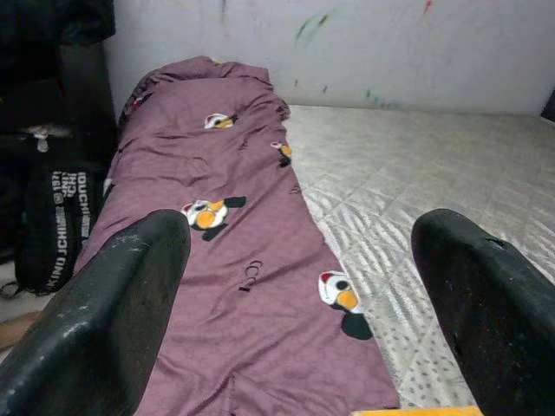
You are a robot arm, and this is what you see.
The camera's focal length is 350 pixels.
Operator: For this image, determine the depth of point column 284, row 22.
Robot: Roughly 1.210 metres.
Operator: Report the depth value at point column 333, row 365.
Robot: 0.466 metres from the camera.
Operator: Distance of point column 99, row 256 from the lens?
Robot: Somewhere near 0.070 metres.
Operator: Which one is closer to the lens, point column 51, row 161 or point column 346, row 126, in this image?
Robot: That's point column 51, row 161.
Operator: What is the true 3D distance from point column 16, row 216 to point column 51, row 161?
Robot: Close to 0.202 metres.
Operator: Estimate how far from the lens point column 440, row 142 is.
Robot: Approximately 1.211 metres.
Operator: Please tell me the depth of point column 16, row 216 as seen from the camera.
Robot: It's roughly 1.013 metres from the lens.
